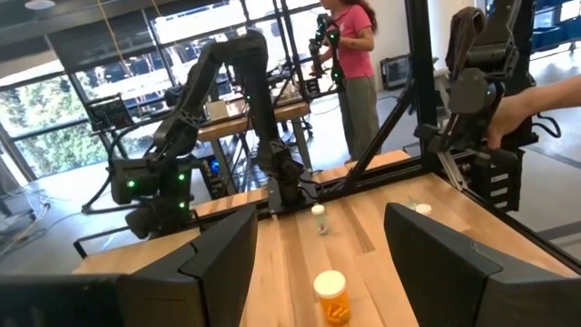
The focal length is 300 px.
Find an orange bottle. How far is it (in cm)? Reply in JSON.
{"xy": [329, 284], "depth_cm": 40.9}
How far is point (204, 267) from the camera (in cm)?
6.2
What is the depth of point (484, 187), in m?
0.767
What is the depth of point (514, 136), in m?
0.751
